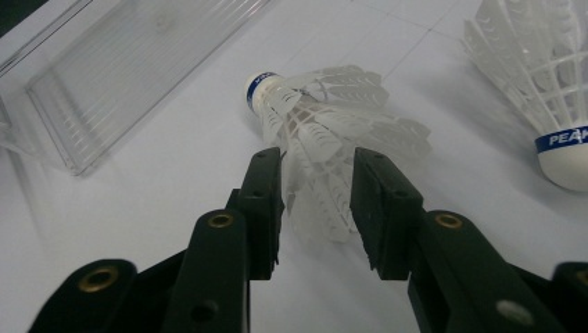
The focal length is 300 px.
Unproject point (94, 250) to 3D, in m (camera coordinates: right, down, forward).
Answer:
(-0.118, 0.050, 0.178)

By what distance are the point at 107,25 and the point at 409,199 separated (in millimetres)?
326

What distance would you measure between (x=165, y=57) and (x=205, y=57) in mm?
38

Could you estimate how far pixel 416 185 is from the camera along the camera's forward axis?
0.141 m

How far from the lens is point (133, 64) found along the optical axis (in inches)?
9.64

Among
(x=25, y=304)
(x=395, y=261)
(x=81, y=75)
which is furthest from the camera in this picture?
(x=81, y=75)

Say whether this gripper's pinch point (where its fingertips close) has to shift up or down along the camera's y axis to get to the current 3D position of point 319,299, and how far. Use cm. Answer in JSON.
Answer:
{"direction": "down", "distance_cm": 5.2}

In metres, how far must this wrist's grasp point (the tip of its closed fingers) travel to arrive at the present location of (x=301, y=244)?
0.045

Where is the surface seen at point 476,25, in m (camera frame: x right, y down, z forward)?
(0.077, -0.059, 0.126)

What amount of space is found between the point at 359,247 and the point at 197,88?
154 millimetres

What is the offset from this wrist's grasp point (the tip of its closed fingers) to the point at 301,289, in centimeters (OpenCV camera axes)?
(-0.5, 4.9, 2.4)

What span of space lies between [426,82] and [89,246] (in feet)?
0.714

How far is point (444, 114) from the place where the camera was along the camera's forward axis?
6.01 inches

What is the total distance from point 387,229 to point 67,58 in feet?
1.091

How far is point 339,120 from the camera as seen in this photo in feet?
0.358

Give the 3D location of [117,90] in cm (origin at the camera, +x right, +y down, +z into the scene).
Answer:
(-13.9, -6.0, 23.7)

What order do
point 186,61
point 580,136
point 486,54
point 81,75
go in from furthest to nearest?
point 81,75, point 186,61, point 486,54, point 580,136

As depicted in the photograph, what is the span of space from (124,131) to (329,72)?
6.39 inches

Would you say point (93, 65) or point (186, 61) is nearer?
point (186, 61)

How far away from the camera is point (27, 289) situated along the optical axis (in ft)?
0.592

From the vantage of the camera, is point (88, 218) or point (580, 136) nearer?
point (580, 136)

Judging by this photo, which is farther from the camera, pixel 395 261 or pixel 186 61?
pixel 186 61

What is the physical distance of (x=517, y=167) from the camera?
133 millimetres

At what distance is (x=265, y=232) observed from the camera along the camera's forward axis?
0.075 metres

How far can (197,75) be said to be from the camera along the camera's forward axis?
21.8 cm

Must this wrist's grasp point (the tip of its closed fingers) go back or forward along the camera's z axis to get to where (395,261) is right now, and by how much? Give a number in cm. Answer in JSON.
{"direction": "back", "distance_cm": 3.6}

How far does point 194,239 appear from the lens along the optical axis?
0.065 meters
